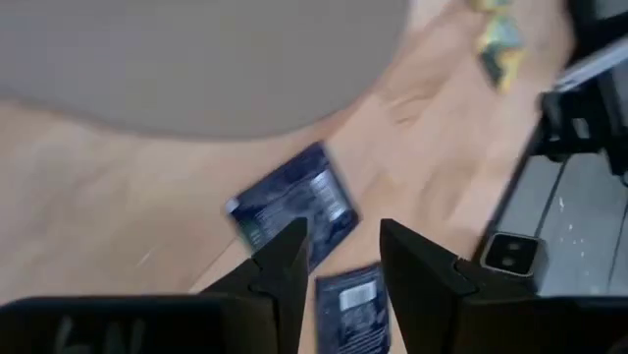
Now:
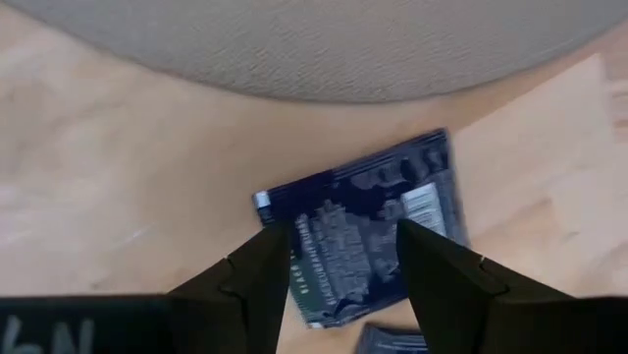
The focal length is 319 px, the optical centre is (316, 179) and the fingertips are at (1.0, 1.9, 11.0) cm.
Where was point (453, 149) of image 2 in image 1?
[329, 151]
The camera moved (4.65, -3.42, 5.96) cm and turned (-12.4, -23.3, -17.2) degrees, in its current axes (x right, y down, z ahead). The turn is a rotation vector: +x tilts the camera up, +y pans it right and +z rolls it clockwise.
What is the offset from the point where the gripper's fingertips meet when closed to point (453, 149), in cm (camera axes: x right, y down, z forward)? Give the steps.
In image 1: (329, 151)
Lens distortion: small
With the camera's turn undone = (329, 151) rotated by (12.4, 23.3, 17.2) degrees = (492, 99)
Disparity in y = 99 - 149 = -50 px
Pixels from centre = 99 - 179 = -80 px
Depth = (focal length * move down - pixels from centre * move ahead) / disparity = (319 * (-3.42) - (-80) * 5.96) / (-50) = (-1090.98 - (-476.8)) / (-50) = -614.18 / (-50) = 12.3 cm
Right of the camera = (x - centre x) * depth / focal length = (453 - 316) * 12.3 / 319 = 5.3 cm
Down from the camera = (y - centre y) * depth / focal length = (149 - 179) * 12.3 / 319 = -1.2 cm
Offset = (right, down, depth) - fingertips = (5.3, -1.2, 12.3) - (1.0, 1.9, 11.0) = (4.3, -3.1, 1.3) cm
Between the fingers? no
